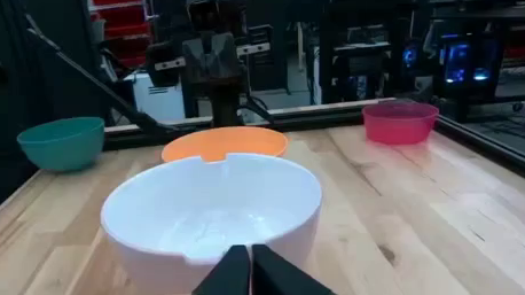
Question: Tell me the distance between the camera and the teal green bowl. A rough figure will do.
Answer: 607 mm

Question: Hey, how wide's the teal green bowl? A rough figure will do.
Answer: 130 mm

